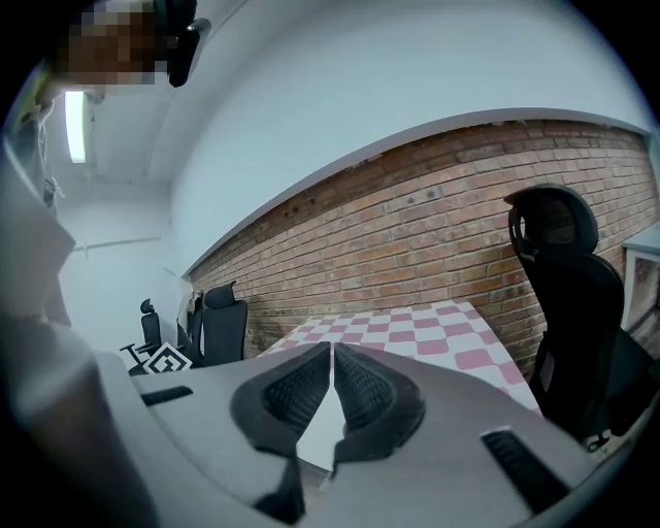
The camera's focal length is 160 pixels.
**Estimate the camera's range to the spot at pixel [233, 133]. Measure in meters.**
Looks like 0.825 m.

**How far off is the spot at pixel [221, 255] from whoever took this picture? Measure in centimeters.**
130.1 cm from the camera.

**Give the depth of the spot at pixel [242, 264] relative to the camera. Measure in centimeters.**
The camera is 114.5 cm from the spot at pixel [242, 264].

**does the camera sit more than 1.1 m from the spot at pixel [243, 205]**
no

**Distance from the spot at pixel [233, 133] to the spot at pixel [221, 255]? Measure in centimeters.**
Just about 104.7 cm.

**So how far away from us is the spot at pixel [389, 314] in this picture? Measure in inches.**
Approximately 25.2 in.

